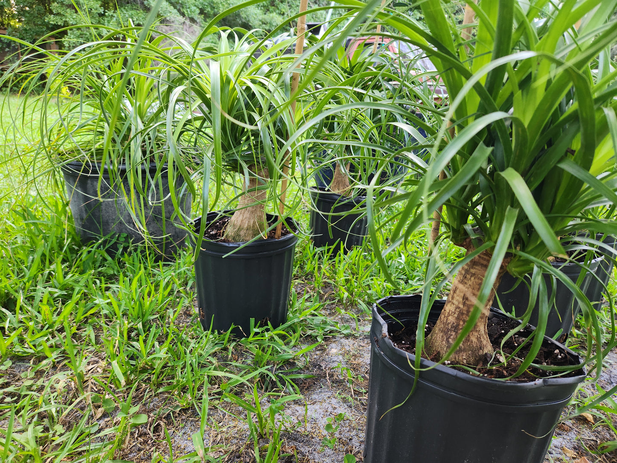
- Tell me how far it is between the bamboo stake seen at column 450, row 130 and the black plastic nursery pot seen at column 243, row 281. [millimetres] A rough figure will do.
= 618
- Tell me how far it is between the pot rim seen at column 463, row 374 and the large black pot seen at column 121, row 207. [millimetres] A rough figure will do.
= 1187
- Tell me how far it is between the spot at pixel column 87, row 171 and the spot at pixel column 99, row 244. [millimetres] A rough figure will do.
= 229
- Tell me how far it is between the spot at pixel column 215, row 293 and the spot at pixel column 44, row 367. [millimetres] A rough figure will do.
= 398
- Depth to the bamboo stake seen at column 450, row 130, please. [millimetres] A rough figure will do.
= 720
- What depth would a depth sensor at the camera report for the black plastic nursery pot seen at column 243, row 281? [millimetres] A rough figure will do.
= 1133
